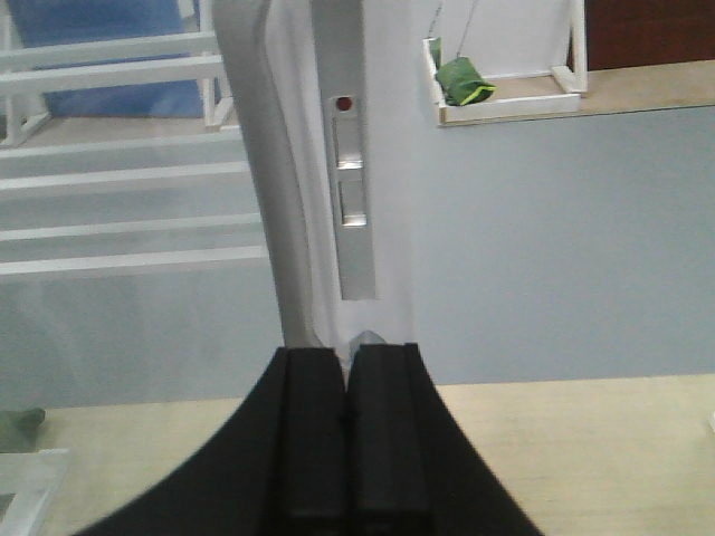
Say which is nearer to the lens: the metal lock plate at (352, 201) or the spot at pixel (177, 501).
Looks like the spot at pixel (177, 501).
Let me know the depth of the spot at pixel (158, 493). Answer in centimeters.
Its depth is about 7 cm.
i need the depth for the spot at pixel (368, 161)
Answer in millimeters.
Around 304 mm.
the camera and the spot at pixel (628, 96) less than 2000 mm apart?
no
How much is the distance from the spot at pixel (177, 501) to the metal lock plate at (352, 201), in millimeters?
I'd say 274 mm.
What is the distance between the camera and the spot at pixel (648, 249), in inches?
Its depth is about 67 in.
